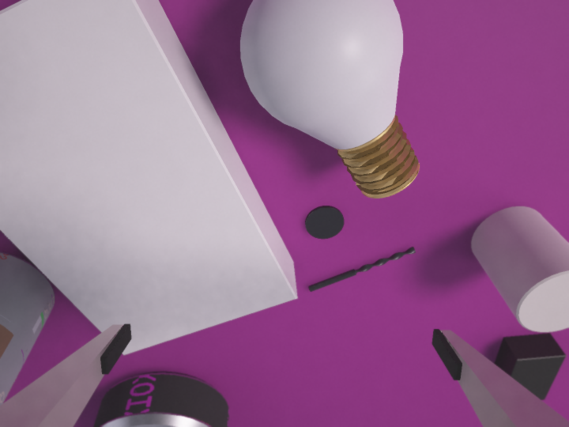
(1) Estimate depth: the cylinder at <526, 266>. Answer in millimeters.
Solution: 187
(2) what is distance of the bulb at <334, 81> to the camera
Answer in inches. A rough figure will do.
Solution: 5
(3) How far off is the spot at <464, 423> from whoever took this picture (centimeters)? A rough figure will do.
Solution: 33
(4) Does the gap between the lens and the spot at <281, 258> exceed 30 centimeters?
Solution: No
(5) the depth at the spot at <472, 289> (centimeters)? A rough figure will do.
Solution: 25
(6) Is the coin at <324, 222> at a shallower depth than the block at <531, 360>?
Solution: Yes
